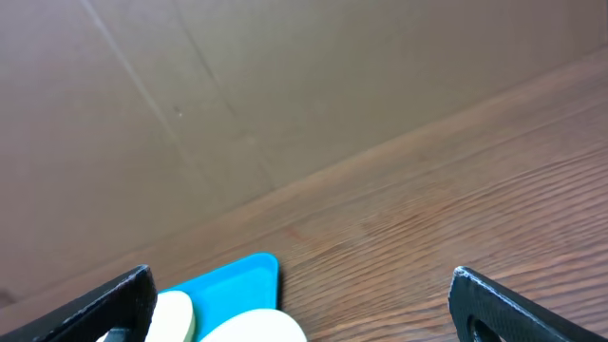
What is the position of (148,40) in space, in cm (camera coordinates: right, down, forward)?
(-27.0, -22.9, 54.2)

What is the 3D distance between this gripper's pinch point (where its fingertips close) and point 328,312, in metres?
0.254

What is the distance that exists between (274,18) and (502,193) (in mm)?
427

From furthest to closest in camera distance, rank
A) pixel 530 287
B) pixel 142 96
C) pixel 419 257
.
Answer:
pixel 142 96 > pixel 419 257 > pixel 530 287

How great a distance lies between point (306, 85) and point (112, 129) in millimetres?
397

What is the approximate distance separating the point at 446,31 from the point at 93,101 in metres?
0.655

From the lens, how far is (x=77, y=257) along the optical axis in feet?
2.452

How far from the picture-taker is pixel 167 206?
0.673 meters

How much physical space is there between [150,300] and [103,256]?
799mm

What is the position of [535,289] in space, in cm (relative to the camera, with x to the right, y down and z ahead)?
(18.7, 9.5, 24.3)

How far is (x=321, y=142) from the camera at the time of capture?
59.6 cm

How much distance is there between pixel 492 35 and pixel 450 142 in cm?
19.6

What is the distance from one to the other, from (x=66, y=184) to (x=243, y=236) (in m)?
0.436

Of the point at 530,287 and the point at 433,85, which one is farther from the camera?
the point at 433,85

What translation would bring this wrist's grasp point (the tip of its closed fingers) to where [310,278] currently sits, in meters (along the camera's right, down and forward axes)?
(0.011, 0.098, 0.281)

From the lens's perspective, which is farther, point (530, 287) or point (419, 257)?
point (419, 257)

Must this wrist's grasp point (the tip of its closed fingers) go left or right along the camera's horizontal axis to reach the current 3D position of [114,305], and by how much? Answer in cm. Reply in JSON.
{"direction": "left", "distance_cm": 4.5}

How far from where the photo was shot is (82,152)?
0.635 meters

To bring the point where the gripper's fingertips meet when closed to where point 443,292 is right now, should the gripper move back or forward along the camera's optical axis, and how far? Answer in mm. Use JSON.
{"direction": "forward", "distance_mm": 184}

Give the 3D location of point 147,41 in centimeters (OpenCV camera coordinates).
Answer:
(-27.2, -22.8, 54.3)

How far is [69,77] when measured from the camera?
1.884 ft

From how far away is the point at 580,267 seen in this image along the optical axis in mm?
242

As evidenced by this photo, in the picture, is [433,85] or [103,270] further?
[103,270]

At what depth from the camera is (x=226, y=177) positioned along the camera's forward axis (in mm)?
637

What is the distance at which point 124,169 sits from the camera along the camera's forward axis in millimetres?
644

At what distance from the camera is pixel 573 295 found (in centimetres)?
22.7

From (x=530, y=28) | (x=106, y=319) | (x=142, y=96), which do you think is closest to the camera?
(x=106, y=319)
